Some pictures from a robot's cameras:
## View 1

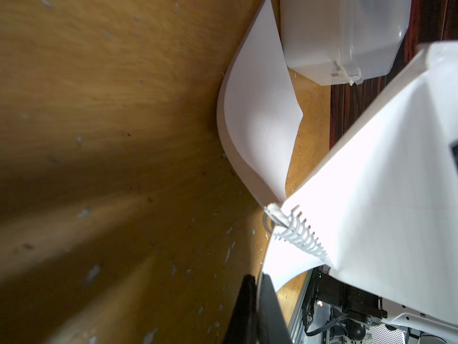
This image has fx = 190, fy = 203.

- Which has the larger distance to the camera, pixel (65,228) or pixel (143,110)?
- pixel (143,110)
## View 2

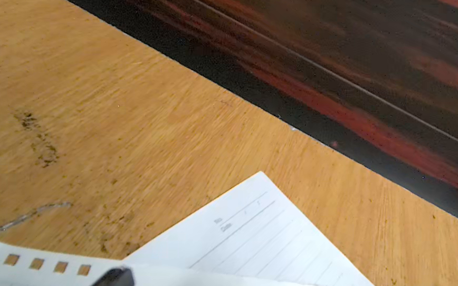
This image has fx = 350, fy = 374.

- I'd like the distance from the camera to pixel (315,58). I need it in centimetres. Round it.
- 32 centimetres
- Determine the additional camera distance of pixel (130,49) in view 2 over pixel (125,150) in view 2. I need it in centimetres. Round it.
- 7 centimetres
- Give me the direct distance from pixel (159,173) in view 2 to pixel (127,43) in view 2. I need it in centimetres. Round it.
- 13 centimetres
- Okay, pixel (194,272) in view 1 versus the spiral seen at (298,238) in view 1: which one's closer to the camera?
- the spiral seen at (298,238) in view 1
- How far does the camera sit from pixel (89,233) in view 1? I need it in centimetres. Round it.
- 8 centimetres
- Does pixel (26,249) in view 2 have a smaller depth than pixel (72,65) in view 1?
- no
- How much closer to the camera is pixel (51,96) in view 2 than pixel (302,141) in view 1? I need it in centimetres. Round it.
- 9 centimetres
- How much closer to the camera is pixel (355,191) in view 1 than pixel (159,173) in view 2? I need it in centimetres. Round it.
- 13 centimetres
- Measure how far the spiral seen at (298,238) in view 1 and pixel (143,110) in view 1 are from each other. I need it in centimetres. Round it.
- 10 centimetres
